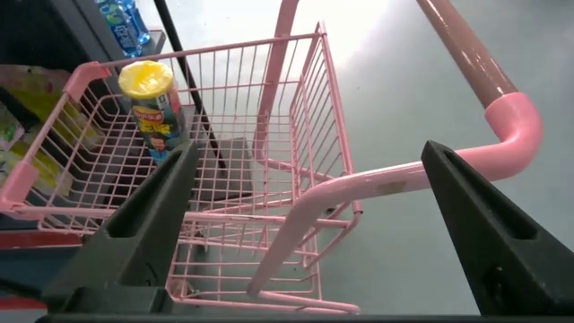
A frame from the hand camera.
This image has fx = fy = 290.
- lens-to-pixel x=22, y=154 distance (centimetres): 48.7
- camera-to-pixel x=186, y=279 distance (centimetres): 85.4
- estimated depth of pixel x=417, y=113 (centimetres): 139.6
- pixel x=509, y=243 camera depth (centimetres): 7.6
